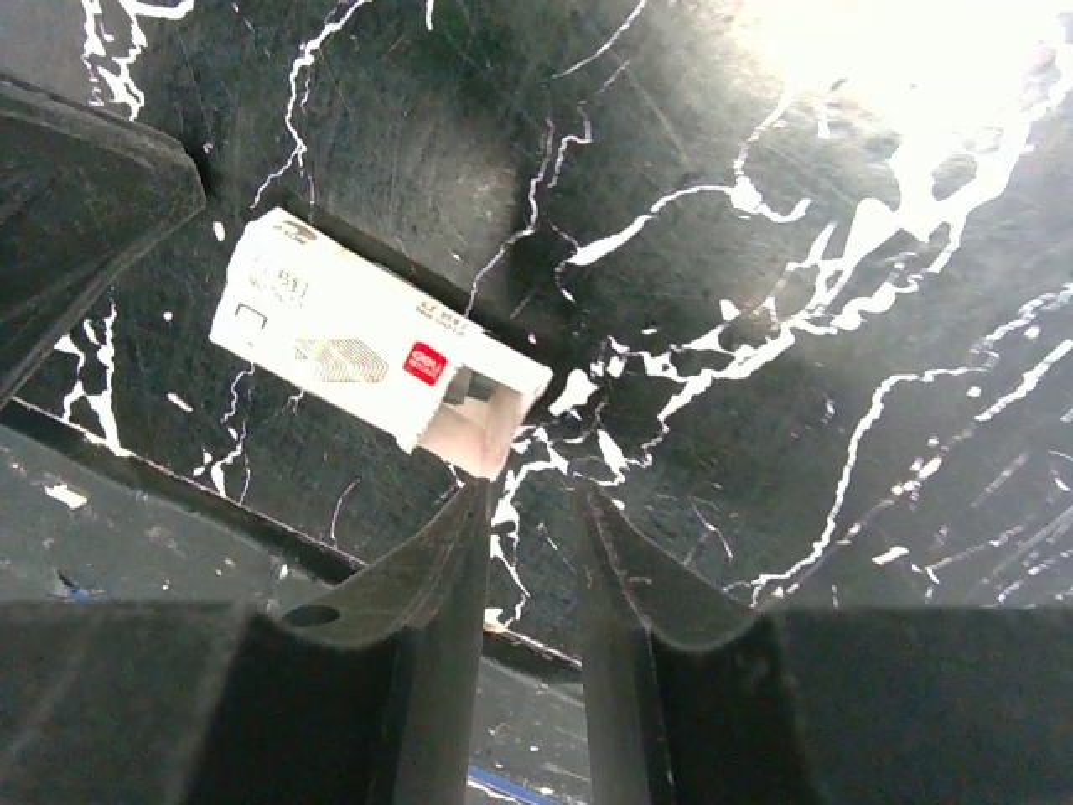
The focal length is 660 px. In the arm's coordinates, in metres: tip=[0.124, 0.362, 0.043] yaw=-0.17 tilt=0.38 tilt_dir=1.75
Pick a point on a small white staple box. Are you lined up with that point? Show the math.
Small white staple box: at (314, 314)
Spot straight below the gripper: (546, 433)
Error right in the image ≈ -0.050 m
Error up in the image ≈ 0.037 m
Image right, in the arm's axes = (cos(yaw), sin(yaw)) = (cos(-0.17), sin(-0.17)) = (0.986, -0.169)
Image up, in the arm's axes = (-sin(yaw), cos(yaw)) = (0.169, 0.986)
Move = error right × image right + error up × image up = -0.050 × (0.986, -0.169) + 0.037 × (0.169, 0.986) = (-0.043, 0.045) m
Goal = tip + move = (0.124, 0.362) + (-0.043, 0.045) = (0.081, 0.407) m
Length of the move = √((-0.043)² + 0.045²) = 0.062 m
Lined up (within 0.02 m)? 0.062 ≥ 0.02, so no
